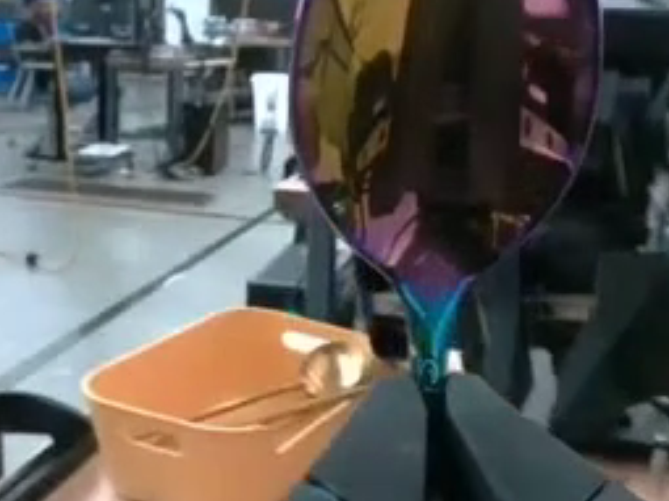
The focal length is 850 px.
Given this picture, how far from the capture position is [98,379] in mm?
579

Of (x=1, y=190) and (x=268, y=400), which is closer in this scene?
(x=268, y=400)

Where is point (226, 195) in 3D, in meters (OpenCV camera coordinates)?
(-0.653, -0.335, 5.235)

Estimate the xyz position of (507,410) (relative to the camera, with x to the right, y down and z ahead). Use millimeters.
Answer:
(19, 17, 91)

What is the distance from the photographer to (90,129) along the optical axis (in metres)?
5.853

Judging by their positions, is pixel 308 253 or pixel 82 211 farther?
pixel 82 211

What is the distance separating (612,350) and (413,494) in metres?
0.238

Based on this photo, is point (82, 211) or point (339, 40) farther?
point (82, 211)

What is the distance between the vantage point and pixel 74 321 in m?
3.300

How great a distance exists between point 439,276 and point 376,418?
1.9cm

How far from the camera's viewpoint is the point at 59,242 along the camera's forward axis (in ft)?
14.182

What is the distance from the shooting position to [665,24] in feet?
1.142

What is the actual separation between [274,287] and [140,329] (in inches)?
45.65

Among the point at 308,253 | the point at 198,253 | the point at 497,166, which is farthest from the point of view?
the point at 198,253

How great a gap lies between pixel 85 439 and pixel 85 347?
99.90 inches

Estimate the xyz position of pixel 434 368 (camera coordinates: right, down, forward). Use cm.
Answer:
(1.2, 1.4, 10.2)

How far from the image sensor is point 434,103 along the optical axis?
96mm

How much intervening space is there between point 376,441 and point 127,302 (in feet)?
11.644

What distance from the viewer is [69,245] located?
4277 mm

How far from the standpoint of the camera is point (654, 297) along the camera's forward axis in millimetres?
300

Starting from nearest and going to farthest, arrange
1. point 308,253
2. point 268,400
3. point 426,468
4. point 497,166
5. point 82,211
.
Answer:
point 426,468, point 497,166, point 268,400, point 308,253, point 82,211

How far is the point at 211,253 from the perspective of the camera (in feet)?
13.970

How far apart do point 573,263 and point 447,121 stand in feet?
0.815
